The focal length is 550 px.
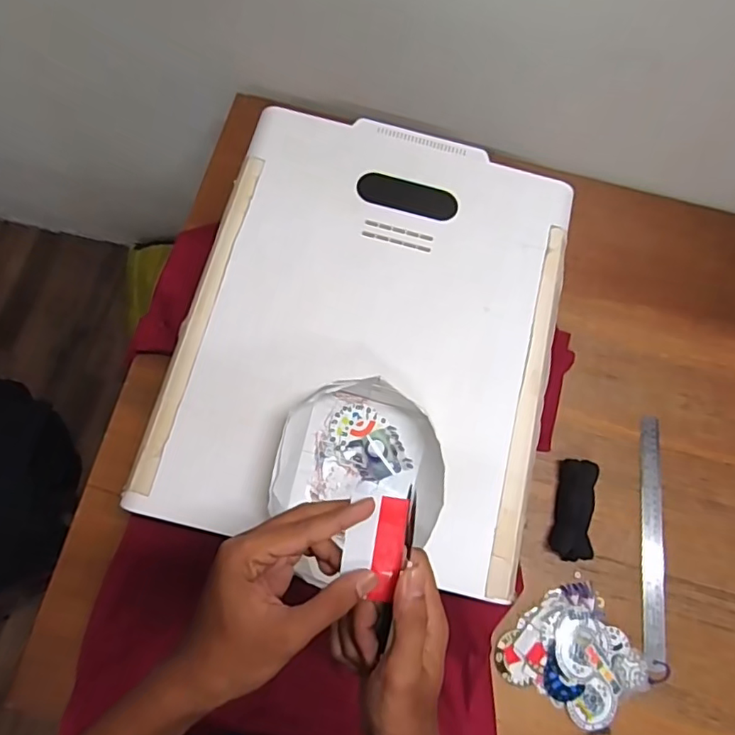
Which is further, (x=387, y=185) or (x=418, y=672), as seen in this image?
(x=387, y=185)

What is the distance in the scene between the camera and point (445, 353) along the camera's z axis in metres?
0.624

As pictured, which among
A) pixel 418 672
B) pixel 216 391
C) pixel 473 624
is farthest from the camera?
pixel 473 624

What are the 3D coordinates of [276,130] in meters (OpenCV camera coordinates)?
(-0.111, -0.289, 0.671)

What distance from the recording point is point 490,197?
26.31 inches

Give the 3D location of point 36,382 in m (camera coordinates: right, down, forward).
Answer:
(-0.932, 0.041, 1.544)

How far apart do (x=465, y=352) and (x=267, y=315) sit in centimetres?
22.7

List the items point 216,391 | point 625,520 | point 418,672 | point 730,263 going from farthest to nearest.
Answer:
point 730,263
point 625,520
point 216,391
point 418,672

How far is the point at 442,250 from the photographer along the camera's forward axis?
647mm

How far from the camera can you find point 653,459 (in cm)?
76.6

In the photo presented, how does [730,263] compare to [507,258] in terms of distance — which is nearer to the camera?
[507,258]

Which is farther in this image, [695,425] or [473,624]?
[695,425]

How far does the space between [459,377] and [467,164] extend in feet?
0.889

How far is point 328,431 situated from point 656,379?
1.742 feet

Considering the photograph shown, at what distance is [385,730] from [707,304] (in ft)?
2.609

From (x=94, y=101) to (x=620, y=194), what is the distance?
59.25 inches

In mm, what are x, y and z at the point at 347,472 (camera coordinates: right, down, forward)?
(-20, 107, 557)

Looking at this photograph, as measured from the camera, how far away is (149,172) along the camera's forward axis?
5.863 ft

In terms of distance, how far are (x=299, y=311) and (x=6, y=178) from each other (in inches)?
62.70

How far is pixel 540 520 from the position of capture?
2.429 ft

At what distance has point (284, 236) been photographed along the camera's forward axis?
2.090ft

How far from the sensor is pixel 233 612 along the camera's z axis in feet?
1.095

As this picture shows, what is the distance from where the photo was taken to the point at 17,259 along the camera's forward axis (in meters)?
1.662
